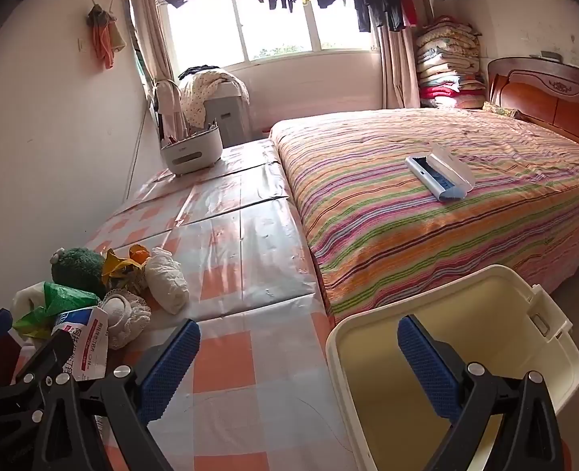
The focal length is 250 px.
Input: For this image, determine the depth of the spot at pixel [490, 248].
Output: 29.0 cm
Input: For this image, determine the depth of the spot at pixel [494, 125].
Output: 86.8 cm
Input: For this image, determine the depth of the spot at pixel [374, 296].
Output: 27.2 cm
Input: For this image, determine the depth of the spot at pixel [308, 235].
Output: 39.8 cm
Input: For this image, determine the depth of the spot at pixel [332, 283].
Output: 28.9 cm
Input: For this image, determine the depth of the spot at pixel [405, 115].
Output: 106.3 cm
